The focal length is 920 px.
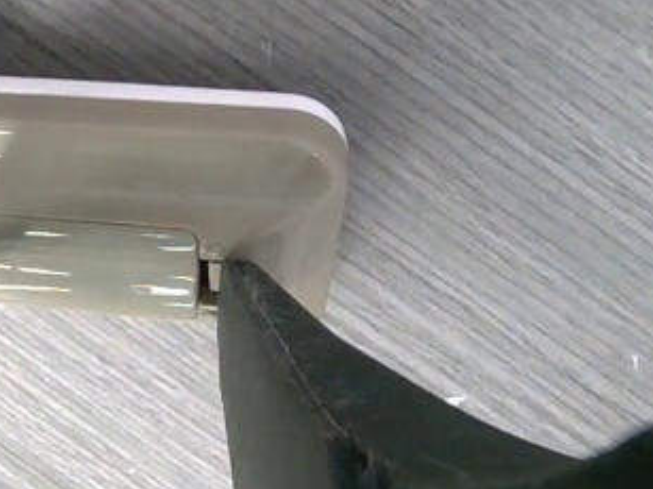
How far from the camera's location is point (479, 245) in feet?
0.566

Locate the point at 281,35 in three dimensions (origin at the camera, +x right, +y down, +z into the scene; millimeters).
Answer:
(-8, -35, 155)

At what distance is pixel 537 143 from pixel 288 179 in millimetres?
45

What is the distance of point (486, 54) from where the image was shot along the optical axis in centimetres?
15.3

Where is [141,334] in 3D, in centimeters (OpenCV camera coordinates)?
(-4.0, 2.0, 19.6)

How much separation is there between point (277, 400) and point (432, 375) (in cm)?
9.8

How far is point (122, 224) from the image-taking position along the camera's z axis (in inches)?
5.62

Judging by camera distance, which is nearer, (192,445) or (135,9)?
(135,9)

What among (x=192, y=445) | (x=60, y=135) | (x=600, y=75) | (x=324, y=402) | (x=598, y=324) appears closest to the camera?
(x=324, y=402)

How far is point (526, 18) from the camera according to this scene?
0.488 feet

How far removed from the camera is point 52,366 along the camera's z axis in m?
0.205

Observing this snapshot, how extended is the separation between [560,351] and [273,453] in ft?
0.318

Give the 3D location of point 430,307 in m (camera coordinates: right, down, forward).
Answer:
(0.018, 0.011, 0.181)

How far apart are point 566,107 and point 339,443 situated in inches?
3.75

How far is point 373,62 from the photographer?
0.155 metres

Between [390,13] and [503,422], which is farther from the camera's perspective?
[503,422]

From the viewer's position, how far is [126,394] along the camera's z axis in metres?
0.206

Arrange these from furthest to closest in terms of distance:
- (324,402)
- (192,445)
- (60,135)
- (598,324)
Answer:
(192,445) > (598,324) > (60,135) > (324,402)

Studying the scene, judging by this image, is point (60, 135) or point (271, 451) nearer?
point (271, 451)

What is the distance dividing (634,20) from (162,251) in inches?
3.10

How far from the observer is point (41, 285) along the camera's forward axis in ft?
0.492

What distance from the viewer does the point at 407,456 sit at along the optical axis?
0.242ft
